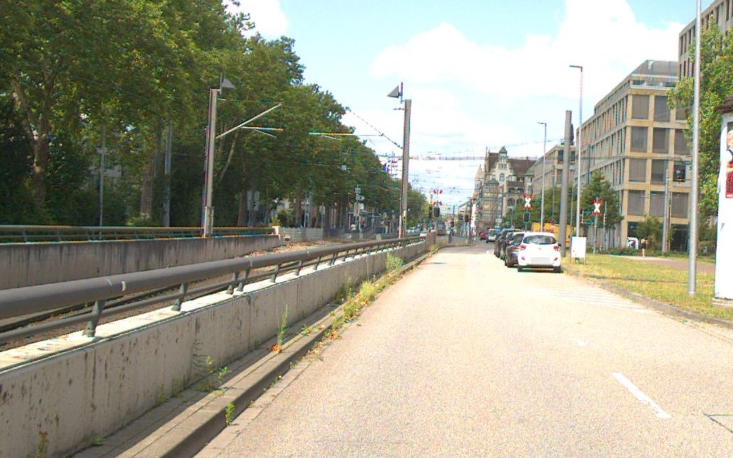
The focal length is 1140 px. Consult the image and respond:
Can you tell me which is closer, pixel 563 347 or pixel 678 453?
pixel 678 453

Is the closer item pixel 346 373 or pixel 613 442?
pixel 613 442

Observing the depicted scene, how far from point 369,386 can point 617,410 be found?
107 inches

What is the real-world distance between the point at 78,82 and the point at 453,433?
5435cm

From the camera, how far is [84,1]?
1983 inches

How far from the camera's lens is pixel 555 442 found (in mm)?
8658

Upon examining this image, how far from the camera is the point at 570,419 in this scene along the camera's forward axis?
9.78 meters

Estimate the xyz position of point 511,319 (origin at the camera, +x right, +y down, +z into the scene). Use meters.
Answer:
(2.64, 1.58, 20.67)

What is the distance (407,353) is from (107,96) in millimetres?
48356

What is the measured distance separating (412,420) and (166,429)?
2237 mm

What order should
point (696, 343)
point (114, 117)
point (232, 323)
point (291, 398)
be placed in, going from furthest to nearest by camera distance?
1. point (114, 117)
2. point (696, 343)
3. point (232, 323)
4. point (291, 398)

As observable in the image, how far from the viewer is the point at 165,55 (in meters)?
56.1

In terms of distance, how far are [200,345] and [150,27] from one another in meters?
46.3

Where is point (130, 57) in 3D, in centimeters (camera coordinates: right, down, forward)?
(-1122, -783, 5632)

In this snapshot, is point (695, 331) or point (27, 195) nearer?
point (695, 331)

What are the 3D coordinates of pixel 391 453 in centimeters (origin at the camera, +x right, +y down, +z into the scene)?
(18, 153, 819)

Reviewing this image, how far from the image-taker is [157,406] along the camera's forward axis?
28.9 ft

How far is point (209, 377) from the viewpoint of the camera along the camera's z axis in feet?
32.6

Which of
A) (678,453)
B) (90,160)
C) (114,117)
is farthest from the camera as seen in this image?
(114,117)

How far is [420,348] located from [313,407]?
5233mm

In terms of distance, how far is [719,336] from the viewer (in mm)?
18321

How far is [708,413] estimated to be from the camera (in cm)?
1008

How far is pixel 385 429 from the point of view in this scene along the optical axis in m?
9.35
